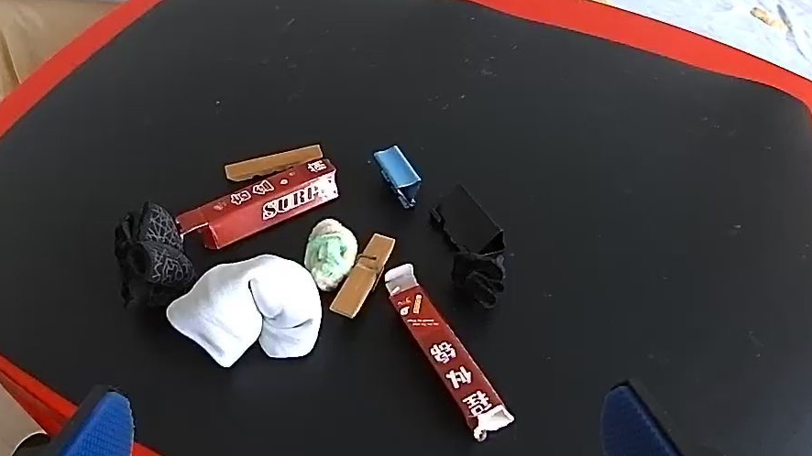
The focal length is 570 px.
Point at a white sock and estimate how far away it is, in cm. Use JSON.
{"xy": [250, 317], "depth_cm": 23.8}
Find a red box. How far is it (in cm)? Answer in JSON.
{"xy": [264, 204], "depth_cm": 30.6}
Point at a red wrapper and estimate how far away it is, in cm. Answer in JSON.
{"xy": [447, 353], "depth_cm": 24.2}
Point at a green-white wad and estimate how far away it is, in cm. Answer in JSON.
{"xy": [330, 255], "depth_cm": 27.7}
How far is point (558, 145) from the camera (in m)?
0.352
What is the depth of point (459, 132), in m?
0.362
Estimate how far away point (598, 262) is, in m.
0.289
